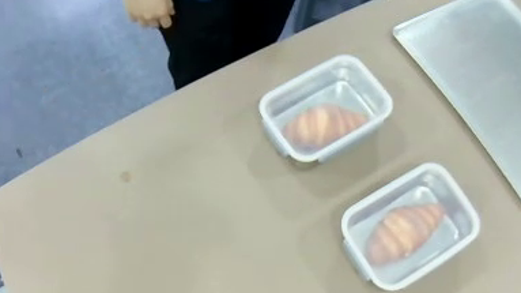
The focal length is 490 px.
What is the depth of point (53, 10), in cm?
207.4
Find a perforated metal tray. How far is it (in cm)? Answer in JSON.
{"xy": [517, 93], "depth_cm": 79.1}
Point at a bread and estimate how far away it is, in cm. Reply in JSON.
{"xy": [408, 226], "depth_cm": 68.7}
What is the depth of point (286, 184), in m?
0.763
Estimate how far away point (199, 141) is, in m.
0.798
